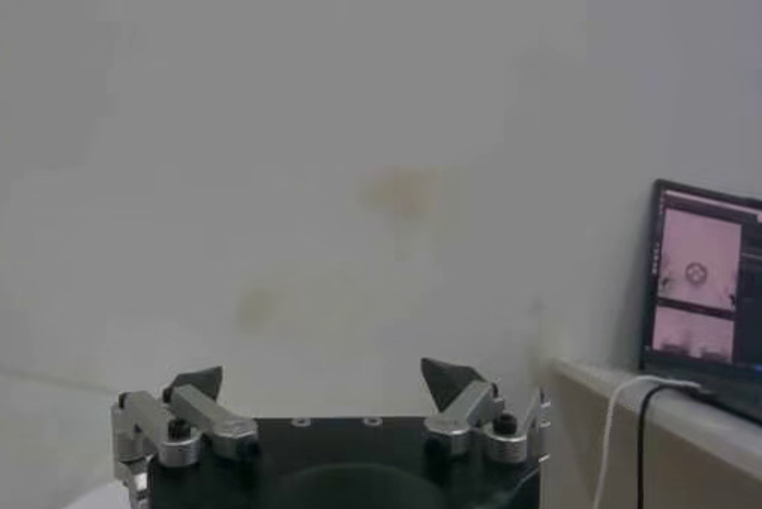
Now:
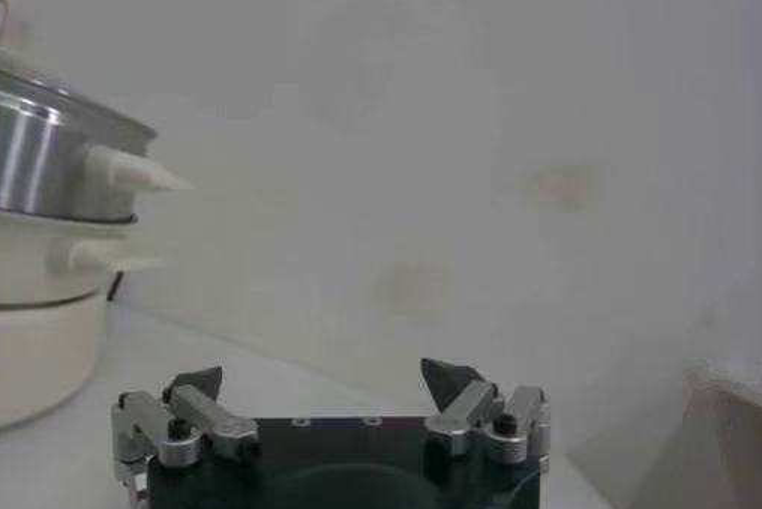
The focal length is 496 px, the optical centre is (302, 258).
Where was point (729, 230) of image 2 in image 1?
[545, 223]
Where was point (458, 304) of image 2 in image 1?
[315, 320]
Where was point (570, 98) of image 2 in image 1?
[396, 114]
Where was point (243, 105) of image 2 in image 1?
[77, 144]
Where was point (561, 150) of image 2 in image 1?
[393, 164]
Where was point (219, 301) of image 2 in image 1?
[75, 347]
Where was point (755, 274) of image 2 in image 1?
[570, 260]
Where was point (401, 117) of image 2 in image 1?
[239, 144]
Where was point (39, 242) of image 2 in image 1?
out of view
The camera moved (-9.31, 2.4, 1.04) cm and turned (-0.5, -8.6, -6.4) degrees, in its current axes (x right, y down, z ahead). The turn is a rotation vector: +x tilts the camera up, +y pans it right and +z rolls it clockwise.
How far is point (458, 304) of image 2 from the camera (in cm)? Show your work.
In image 1: (315, 320)
Lens distortion: small
Corrected for the turn = (315, 320) rotated by (0.5, 8.6, 6.4) degrees = (383, 322)
Shift in x = 383 - 458 = -75 px
Pixels from centre = 383 - 302 = 81 px
Depth = (focal length * move right - pixels from centre * move ahead) / shift = (496 * (-9.31) - 81 * 1.04) / (-75) = (-4617.76 - 84.24) / (-75) = -4702 / (-75) = 62.7 cm
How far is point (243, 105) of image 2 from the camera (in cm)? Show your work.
In image 1: (77, 144)
Lens distortion: small
Corrected for the turn = (77, 144) rotated by (0.5, 8.6, 6.4) degrees = (174, 126)
Shift in x = 174 - 243 = -69 px
Pixels from centre = 174 - 302 = -128 px
Depth = (focal length * move right - pixels from centre * move ahead) / shift = (496 * (-9.31) - (-128) * 1.04) / (-69) = (-4617.76 - (-133.12)) / (-69) = -4484.64 / (-69) = 65.0 cm
